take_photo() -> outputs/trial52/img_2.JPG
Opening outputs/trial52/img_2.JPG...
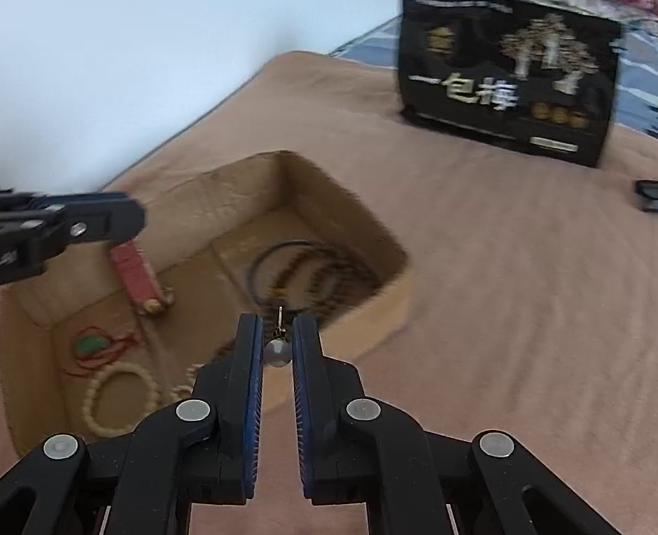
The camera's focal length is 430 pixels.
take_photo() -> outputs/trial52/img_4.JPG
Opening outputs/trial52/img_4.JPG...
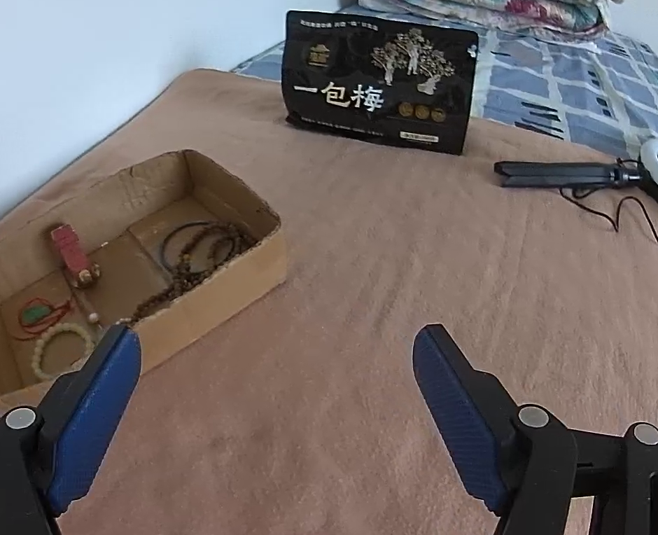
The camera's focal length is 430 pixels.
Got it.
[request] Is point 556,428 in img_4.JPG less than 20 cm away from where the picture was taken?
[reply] yes
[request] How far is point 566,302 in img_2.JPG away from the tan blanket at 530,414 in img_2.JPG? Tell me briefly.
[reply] The distance is about 9.3 cm.
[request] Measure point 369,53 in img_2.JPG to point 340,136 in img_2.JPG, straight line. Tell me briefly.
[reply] The distance is about 27.4 cm.
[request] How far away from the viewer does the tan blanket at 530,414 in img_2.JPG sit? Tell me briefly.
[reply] I'd say 23.4 cm.
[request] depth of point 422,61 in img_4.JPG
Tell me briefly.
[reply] 44.4 cm.
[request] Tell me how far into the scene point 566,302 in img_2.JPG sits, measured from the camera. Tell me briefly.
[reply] 28.3 cm, roughly.
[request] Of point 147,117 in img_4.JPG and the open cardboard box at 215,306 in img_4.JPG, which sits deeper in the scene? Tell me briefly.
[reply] Point 147,117 in img_4.JPG is further away.
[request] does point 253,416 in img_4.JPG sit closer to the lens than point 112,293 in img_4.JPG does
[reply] yes
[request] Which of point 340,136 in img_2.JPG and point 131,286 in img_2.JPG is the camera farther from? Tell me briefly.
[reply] Point 340,136 in img_2.JPG lies farther out.
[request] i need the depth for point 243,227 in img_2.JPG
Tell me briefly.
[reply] Looks like 35.8 cm.
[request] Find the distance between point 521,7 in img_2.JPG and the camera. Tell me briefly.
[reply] About 32.1 cm from the camera.
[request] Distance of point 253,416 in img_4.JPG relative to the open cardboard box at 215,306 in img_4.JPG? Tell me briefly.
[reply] That's roughly 8.5 cm.
